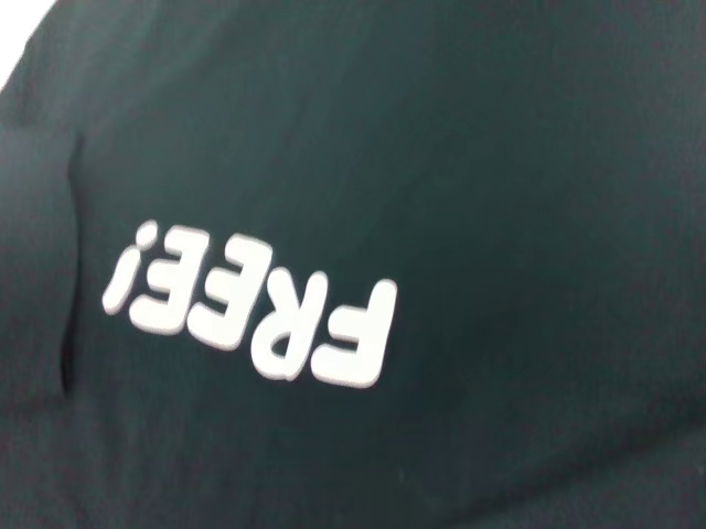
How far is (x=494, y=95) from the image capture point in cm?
31.4

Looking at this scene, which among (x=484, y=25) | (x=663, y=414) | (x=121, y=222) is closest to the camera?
(x=663, y=414)

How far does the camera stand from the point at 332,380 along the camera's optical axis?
0.974 feet

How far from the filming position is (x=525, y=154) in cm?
29.7

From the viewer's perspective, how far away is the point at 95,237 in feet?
1.271

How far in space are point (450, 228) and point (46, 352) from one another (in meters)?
0.233

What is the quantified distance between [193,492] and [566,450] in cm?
16.6

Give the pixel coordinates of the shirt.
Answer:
(496,165)

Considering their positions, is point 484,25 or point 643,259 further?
point 484,25

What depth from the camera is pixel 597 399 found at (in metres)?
0.250

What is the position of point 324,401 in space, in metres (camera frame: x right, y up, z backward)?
(-0.015, -0.060, -0.295)

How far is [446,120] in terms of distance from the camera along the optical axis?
0.320 meters

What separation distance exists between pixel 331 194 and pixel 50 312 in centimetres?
17.8

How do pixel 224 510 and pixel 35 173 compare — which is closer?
pixel 224 510

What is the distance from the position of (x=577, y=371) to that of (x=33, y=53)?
42.8cm

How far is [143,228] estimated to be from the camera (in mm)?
375

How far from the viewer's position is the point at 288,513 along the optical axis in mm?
284

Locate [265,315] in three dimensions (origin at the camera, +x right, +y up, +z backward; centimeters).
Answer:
(-4.6, -2.4, -32.3)
